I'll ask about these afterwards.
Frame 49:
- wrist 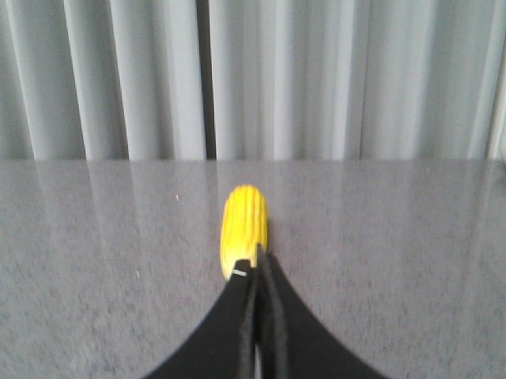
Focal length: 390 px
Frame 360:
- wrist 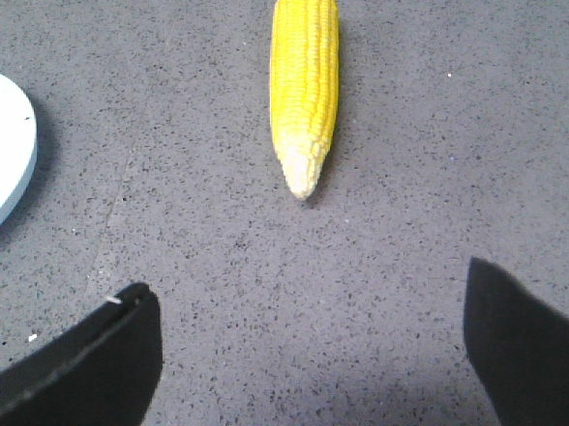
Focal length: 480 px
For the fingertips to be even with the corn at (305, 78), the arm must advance 21 cm.
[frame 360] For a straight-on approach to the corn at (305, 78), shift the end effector 1 cm left and 3 cm up.
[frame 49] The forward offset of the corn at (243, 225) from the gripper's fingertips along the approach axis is 24 cm.
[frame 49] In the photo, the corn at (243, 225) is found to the left of the gripper.
